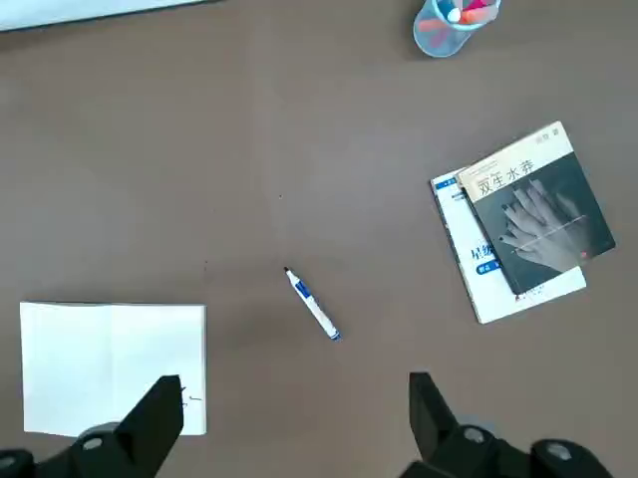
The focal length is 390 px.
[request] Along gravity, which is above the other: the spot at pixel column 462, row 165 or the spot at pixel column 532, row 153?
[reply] the spot at pixel column 532, row 153
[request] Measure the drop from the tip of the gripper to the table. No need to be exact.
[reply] 0.45 meters
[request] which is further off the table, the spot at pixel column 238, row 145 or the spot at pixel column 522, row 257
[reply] the spot at pixel column 522, row 257
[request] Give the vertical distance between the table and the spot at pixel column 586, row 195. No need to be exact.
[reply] 0.03 meters
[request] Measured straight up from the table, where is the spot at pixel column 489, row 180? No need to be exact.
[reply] 0.02 meters
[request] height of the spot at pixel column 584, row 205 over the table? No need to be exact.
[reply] 0.03 meters
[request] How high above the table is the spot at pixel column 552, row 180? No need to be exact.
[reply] 0.03 meters
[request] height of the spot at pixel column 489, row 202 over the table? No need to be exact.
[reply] 0.02 meters
